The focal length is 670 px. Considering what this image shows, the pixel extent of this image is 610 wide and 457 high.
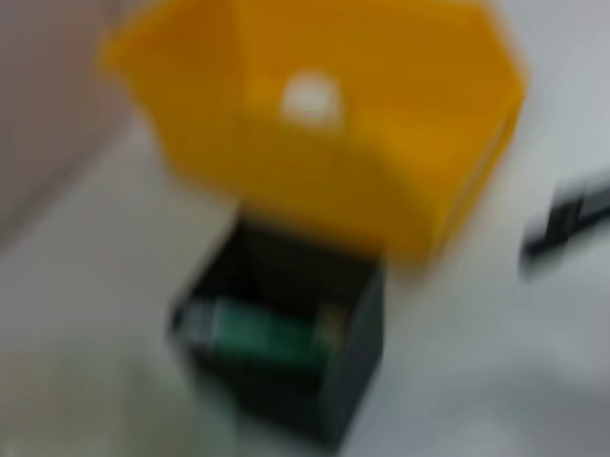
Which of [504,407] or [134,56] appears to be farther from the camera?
[134,56]

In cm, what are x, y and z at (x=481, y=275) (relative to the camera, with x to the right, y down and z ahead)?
(11.6, 3.1, 44.6)

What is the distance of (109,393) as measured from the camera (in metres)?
0.418

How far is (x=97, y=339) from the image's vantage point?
17.50 inches

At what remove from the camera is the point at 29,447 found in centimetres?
40.1

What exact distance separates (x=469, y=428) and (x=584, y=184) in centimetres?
21.7

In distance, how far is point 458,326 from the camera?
1.375 feet

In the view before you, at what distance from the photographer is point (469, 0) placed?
485mm

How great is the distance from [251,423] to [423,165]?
0.247 m

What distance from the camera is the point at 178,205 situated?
1.733 feet

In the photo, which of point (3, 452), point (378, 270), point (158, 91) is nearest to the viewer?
point (378, 270)

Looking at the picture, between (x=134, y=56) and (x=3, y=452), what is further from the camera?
(x=134, y=56)

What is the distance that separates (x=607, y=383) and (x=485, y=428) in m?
0.075

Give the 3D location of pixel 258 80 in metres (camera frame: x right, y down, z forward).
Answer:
(-0.043, -0.137, 0.619)

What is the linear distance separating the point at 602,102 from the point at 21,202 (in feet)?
1.525

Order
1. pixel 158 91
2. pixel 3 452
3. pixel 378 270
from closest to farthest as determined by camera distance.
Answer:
pixel 378 270 → pixel 3 452 → pixel 158 91

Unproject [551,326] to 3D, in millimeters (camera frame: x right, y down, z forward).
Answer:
(148, 59, 413)

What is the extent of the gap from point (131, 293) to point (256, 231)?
127mm

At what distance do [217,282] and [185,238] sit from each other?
12.1cm

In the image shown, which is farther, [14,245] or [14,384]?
[14,245]

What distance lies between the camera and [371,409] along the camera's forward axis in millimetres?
388

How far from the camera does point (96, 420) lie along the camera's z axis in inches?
16.05

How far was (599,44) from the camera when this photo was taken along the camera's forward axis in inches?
23.86
